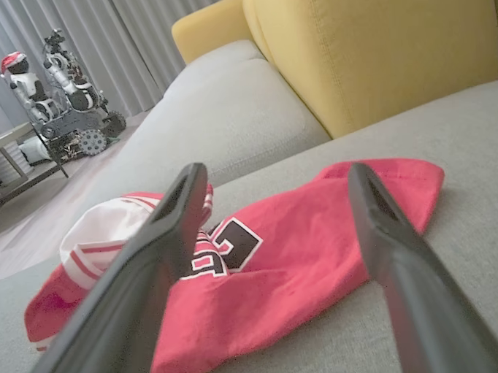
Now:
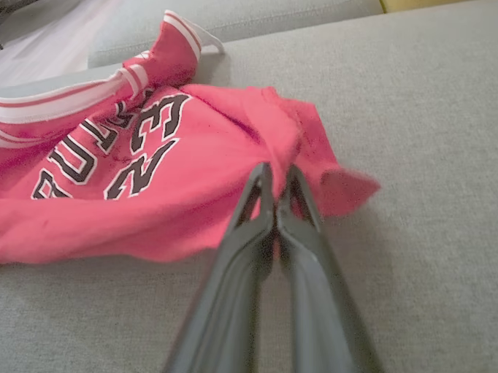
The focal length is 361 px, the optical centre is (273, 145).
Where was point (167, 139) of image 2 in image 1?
hidden
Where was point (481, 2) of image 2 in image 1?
[398, 117]
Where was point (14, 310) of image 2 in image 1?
out of view
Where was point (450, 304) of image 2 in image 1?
out of view
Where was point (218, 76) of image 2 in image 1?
hidden
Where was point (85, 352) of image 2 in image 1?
out of view
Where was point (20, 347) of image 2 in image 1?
out of view
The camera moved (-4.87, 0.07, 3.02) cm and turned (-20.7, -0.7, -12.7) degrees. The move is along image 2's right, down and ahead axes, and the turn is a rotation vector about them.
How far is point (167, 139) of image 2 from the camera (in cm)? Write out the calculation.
Same point in image 1: hidden, so can't triangulate
Depth ≈ 25.3 cm
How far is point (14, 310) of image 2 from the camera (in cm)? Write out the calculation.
Same point in image 1: out of view, so can't triangulate
Depth ≈ 23.0 cm
